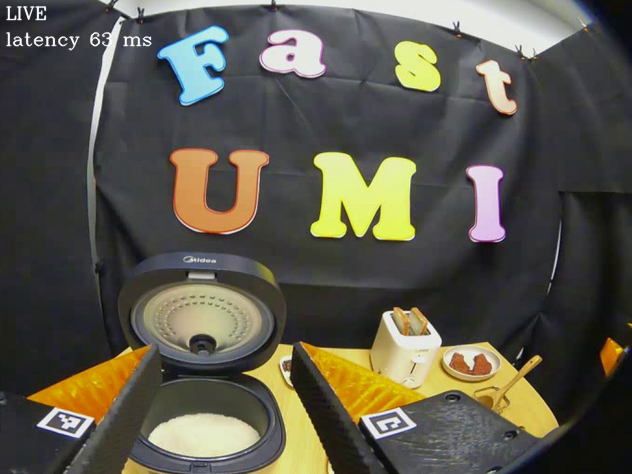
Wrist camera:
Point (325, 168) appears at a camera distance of 86 cm.
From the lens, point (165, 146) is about 83 cm away.
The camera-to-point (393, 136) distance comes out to 86 cm.
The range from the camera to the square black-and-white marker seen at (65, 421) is 4 cm.
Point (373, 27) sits 81 cm from the camera.
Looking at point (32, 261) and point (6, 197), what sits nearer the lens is point (6, 197).
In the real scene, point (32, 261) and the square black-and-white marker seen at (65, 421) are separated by 96 cm, point to point.
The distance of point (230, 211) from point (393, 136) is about 57 cm.
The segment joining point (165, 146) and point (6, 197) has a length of 56 cm.
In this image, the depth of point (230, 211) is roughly 87 cm.
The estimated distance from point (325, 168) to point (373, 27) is 65 cm.
